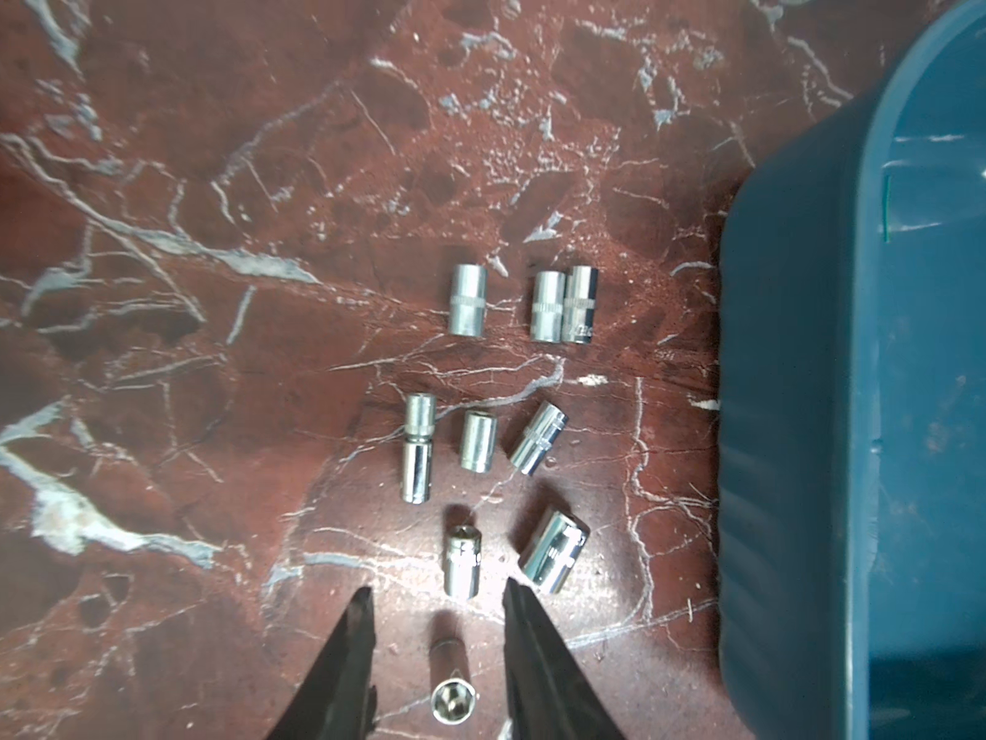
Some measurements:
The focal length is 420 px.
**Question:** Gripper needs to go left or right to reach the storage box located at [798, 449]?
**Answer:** right

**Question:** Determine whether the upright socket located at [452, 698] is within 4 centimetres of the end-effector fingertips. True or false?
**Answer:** false

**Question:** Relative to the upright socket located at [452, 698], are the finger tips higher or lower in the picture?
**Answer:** higher

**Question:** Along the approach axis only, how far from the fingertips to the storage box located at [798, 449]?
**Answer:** about 1.3 inches

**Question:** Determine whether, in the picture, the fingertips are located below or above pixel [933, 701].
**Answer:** above

